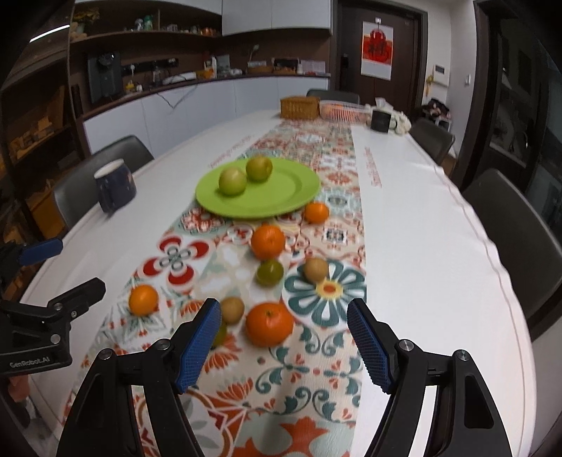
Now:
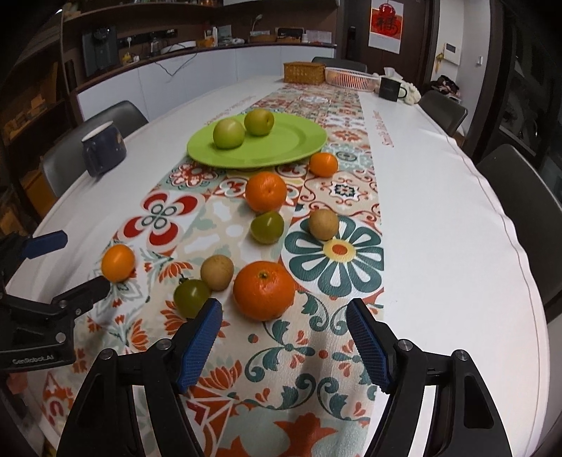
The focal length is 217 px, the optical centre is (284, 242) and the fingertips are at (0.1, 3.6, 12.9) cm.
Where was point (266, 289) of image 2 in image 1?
[271, 323]
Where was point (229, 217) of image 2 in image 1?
[237, 262]
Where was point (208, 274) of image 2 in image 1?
[225, 312]
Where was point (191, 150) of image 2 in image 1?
[200, 197]
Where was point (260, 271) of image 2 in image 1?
[266, 309]
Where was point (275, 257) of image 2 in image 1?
[277, 297]
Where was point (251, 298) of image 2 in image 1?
[260, 330]
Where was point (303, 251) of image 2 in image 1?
[299, 291]
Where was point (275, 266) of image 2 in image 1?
[278, 305]
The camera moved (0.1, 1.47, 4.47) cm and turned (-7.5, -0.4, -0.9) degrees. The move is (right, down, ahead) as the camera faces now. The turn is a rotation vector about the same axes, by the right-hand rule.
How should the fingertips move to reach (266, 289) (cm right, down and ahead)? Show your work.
Same point in image 1: (271, 323)
Lens distortion: small
Without the rotation = (271, 323) rotated by (7.5, 0.4, 0.9) degrees = (272, 292)
Shift in x = 272 - 266 = 6 px, too small to triangulate
Depth by eye ≈ 13.0 cm
Right of the camera = (x - centre x) · depth / focal length = (266 - 284) · 13.0 / 217 = -1.1 cm
Down from the camera = (y - centre y) · depth / focal length = (289 - 242) · 13.0 / 217 = 2.8 cm
From the fingertips = (right, down, depth) - fingertips = (-1.1, 2.8, 13.0) - (0.1, 3.6, 12.9) = (-1.2, -0.8, 0.1) cm
If I closed now, would that point be between the fingertips? yes
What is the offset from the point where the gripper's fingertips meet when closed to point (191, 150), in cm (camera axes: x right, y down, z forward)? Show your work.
Same point in image 1: (200, 197)
Lens distortion: too large to triangulate
Depth by eye ≈ 27.5 cm
Right of the camera ≈ -13.4 cm
Down from the camera ≈ -13.2 cm
From the fingertips = (right, down, depth) - fingertips = (-13.4, -13.2, 27.5) - (0.1, 3.6, 12.9) = (-13.5, -16.8, 14.6) cm
If I closed now, would that point be between the fingertips? no
